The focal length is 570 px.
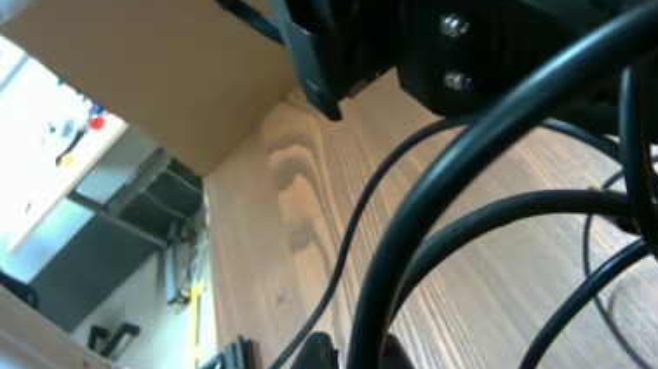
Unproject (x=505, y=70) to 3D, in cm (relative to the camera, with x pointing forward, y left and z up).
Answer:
(14.2, -4.6, 2.9)

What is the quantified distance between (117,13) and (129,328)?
2131 mm

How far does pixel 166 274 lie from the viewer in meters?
2.605

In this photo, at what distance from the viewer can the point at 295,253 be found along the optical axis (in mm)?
685

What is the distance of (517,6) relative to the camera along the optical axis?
0.125m

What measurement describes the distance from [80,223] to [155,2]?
215.2 centimetres

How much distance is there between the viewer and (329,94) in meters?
0.166

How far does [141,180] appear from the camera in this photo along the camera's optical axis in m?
2.519

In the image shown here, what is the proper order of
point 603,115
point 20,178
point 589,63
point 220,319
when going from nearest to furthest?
point 589,63 < point 603,115 < point 220,319 < point 20,178

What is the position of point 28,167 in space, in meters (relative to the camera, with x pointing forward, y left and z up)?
(2.384, 1.238, 0.072)

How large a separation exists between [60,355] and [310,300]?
0.888ft

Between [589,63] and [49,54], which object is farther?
[49,54]

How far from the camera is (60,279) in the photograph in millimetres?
2887

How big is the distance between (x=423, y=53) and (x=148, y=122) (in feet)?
2.703

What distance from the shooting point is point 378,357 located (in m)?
0.085

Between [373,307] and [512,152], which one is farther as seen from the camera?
[512,152]

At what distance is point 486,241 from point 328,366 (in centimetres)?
43.2

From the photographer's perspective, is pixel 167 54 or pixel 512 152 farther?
pixel 167 54

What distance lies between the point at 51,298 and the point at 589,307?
3050mm

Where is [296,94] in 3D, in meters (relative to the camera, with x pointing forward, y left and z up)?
(0.902, 0.050, 0.144)

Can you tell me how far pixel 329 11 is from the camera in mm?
138

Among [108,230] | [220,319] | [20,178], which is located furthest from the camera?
[108,230]

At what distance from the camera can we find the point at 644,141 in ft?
0.386
